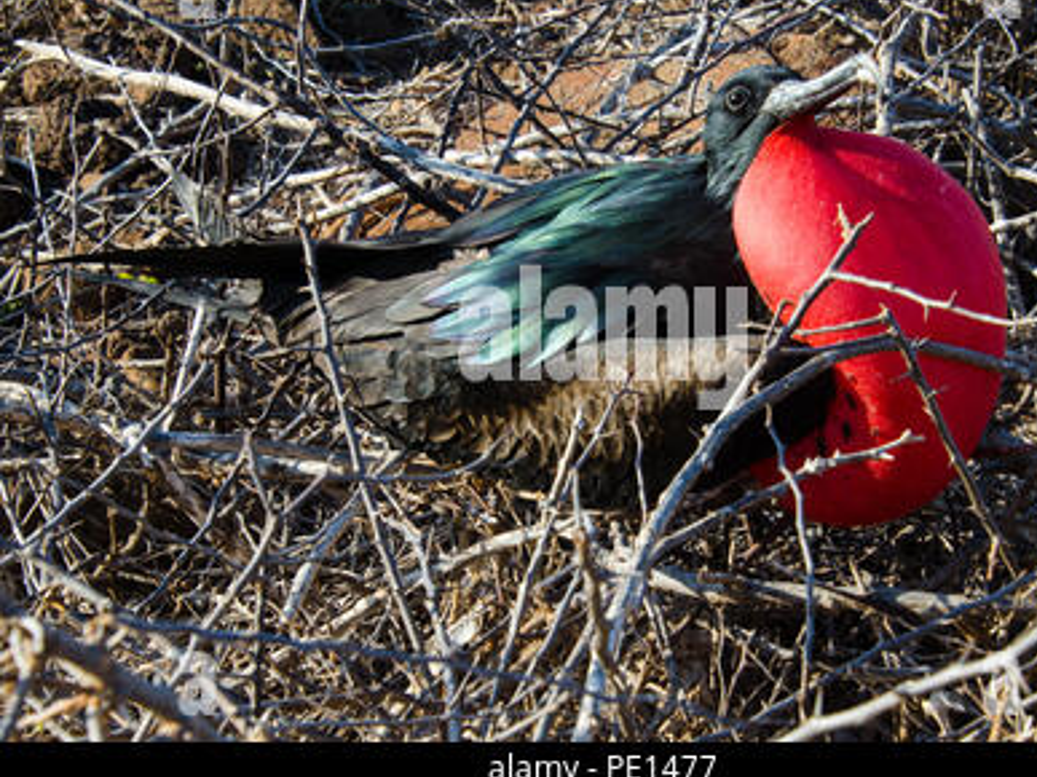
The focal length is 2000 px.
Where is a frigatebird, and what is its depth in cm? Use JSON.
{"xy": [652, 242], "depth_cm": 171.7}
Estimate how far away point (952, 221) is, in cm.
159.2
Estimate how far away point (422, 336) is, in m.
1.774
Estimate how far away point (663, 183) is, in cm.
177.3
